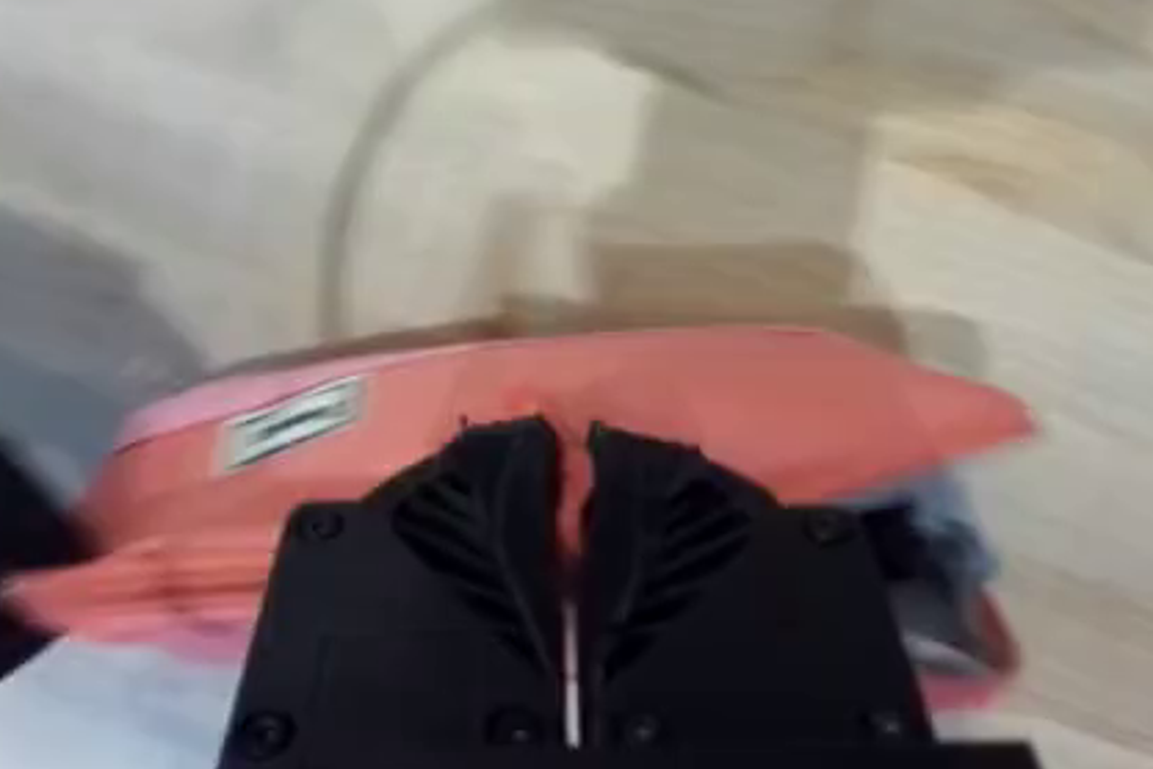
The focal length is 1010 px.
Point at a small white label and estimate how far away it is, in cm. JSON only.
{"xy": [319, 413], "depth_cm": 24.9}
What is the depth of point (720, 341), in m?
0.218
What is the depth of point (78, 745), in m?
0.333
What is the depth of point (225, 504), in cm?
23.7
